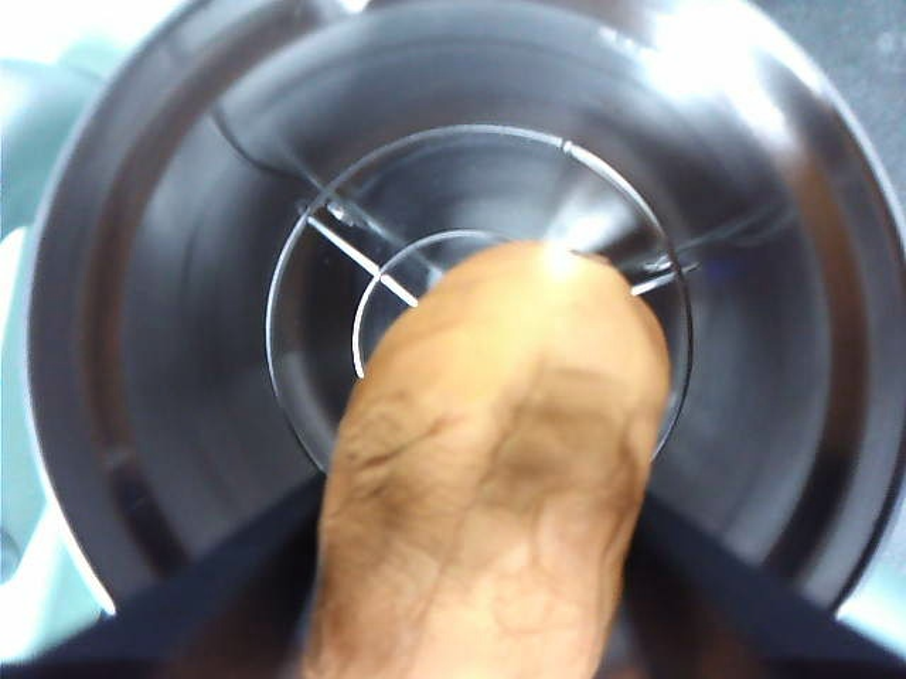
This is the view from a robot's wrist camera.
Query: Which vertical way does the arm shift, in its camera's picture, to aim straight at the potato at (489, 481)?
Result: up
